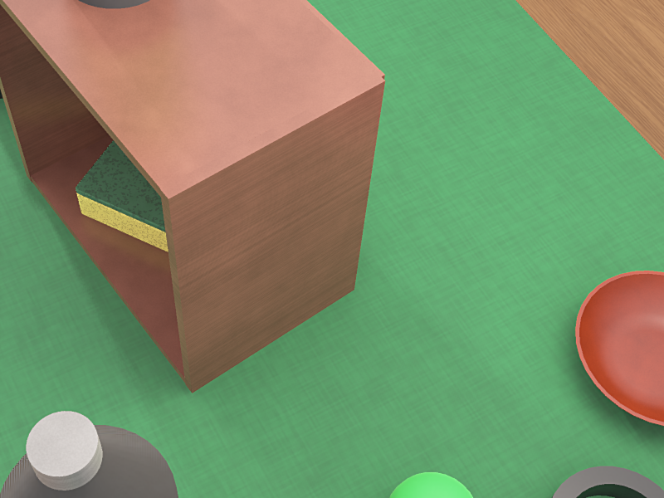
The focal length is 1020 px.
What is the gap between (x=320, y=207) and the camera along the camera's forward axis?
71.1 centimetres

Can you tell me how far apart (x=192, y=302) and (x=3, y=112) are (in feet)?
1.20

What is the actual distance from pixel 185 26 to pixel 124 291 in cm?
25.5

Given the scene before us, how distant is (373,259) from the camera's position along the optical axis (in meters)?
0.87

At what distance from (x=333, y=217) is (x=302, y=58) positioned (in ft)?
0.42

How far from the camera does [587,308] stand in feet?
2.70

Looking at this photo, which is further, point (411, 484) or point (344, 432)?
point (344, 432)

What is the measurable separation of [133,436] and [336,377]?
312 millimetres

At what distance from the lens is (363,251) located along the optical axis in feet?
2.88

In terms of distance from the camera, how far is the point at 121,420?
0.78 m

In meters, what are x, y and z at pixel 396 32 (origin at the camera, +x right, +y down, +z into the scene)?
(0.065, -0.219, 1.028)

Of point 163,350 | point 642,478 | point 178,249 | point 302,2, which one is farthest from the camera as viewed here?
point 163,350

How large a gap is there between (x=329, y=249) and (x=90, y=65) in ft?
0.75

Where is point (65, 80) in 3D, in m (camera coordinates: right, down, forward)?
(-0.168, -0.106, 0.639)

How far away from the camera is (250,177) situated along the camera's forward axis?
2.044 feet

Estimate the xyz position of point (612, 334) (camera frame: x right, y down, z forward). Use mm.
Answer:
(232, 70, 840)

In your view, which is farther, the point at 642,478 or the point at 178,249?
the point at 642,478

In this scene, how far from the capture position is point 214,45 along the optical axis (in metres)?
0.66

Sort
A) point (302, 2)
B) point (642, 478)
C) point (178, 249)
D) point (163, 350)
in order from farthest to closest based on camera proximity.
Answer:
1. point (163, 350)
2. point (642, 478)
3. point (302, 2)
4. point (178, 249)

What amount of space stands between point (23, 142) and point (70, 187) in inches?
2.22

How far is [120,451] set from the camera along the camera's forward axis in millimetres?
476

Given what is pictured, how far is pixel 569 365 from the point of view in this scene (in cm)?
82.5
